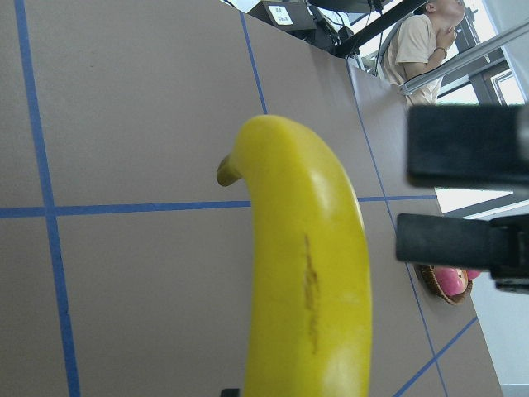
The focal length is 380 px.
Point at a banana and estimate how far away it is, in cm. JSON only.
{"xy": [309, 351], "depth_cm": 11.6}
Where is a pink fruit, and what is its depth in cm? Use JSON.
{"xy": [452, 280], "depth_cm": 97.1}
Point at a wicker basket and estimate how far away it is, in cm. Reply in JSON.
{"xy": [459, 297], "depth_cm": 102.4}
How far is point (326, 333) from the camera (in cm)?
11.8
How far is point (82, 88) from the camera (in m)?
0.46
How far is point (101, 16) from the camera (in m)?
0.51
